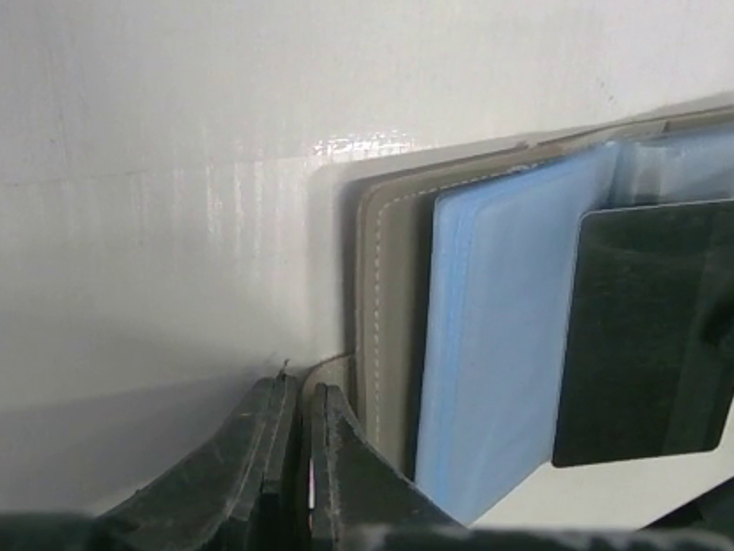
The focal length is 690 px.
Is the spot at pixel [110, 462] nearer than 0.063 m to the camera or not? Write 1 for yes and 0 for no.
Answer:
0
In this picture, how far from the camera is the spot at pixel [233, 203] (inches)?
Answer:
~5.0 in
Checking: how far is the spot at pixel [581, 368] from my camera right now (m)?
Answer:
~0.192 m
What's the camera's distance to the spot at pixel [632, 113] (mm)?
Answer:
~183 mm
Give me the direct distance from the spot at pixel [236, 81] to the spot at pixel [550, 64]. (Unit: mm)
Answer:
~77 mm
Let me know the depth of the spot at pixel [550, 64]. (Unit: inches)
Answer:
~6.3 in
